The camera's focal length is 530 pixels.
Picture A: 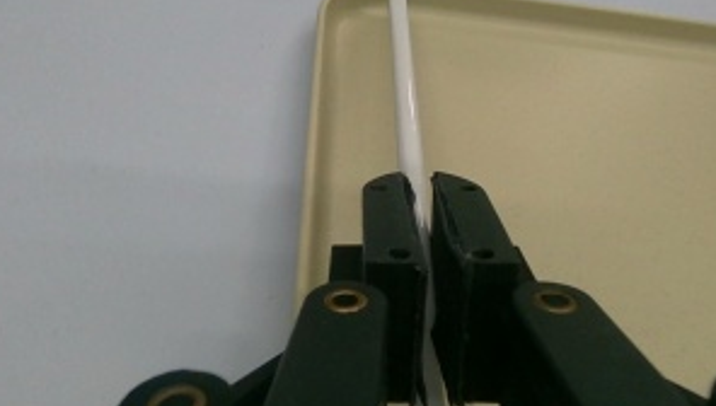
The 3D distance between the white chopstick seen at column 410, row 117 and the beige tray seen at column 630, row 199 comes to 88 mm.
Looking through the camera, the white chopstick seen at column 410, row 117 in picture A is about 155 mm away.
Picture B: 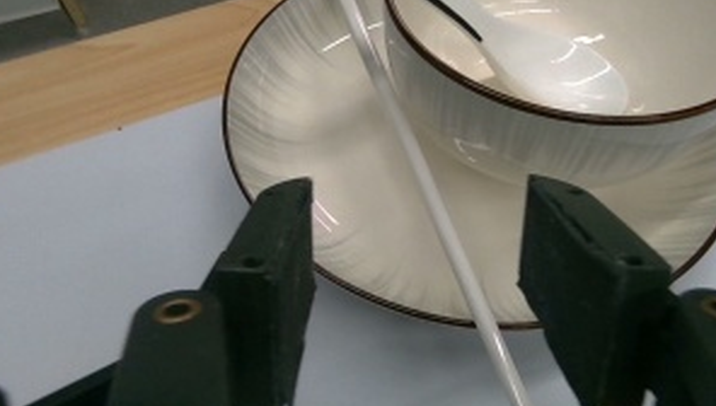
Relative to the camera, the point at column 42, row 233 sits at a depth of 196 mm.
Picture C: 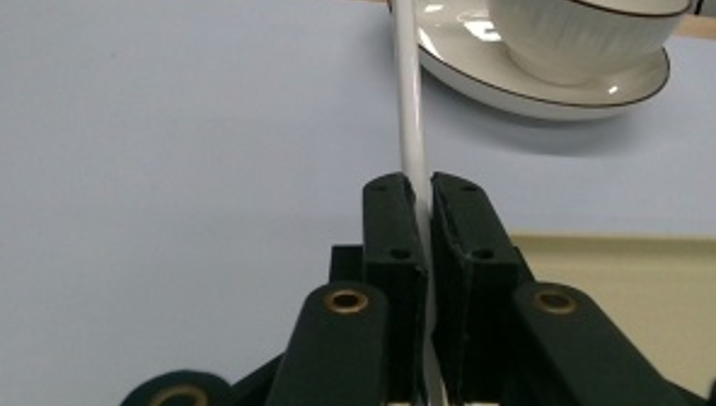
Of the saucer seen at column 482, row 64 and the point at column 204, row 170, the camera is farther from the saucer seen at column 482, row 64.
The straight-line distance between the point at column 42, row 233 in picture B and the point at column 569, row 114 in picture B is 185 mm.
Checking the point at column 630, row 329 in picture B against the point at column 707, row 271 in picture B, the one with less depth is the point at column 630, row 329 in picture B.
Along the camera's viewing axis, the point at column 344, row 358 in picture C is 61 mm out.
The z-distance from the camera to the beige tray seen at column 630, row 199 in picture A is 182 mm.
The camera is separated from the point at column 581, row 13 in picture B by 193 mm.
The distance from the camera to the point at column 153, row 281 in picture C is 199 mm.
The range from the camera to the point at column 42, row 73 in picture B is 274 mm.
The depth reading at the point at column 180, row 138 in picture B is 219 mm.
